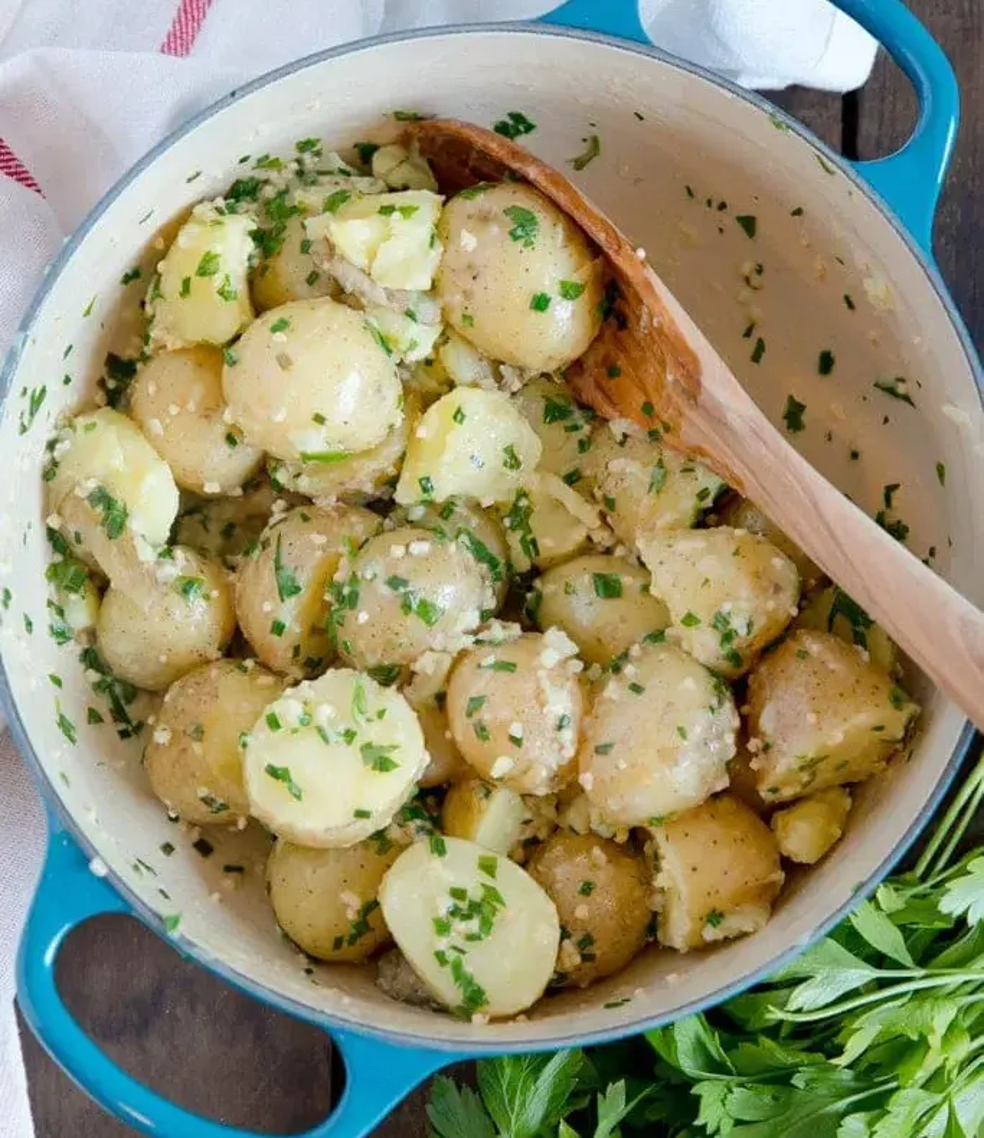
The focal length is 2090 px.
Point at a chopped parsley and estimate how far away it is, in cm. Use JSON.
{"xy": [284, 575], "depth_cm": 54.1}
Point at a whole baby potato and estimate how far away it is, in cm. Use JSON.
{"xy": [517, 277], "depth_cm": 53.4}
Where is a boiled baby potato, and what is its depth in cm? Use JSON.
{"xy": [471, 926], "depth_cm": 52.3}
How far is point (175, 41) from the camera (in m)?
0.577
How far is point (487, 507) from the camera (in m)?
0.563
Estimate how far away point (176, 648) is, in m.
0.552
